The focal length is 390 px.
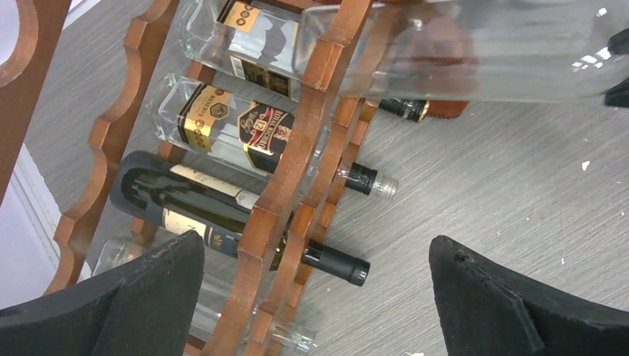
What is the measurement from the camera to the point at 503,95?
0.782ft

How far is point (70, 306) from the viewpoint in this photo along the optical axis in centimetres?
7.6

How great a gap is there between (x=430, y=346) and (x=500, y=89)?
0.322 meters

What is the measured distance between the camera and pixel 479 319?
9.7 cm

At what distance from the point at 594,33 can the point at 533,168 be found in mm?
251

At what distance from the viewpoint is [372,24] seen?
25.4 centimetres

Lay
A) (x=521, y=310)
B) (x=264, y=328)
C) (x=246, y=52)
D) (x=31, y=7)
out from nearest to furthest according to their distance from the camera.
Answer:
(x=521, y=310)
(x=31, y=7)
(x=264, y=328)
(x=246, y=52)

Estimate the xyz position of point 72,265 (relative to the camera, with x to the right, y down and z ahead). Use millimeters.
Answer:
(-232, 85, 375)

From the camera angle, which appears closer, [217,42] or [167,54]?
[217,42]

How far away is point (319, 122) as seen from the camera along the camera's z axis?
22.5 centimetres

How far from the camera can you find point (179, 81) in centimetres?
43.0

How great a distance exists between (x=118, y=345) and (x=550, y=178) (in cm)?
45.5

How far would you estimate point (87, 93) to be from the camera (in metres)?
0.538

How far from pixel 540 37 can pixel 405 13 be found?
0.080 metres

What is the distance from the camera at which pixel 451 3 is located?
240mm

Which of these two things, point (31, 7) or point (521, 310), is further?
point (31, 7)

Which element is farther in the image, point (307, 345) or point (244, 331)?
point (307, 345)

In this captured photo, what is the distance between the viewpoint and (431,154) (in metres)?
0.449

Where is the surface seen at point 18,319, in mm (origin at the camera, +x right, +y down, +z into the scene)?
(-50, 24, 66)

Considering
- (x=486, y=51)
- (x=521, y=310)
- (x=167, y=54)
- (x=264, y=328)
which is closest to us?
(x=521, y=310)

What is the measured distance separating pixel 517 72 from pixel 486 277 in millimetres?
173

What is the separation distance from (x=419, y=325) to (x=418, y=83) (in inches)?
11.97

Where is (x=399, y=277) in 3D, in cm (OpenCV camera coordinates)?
(9.9, 11.6, 45.0)
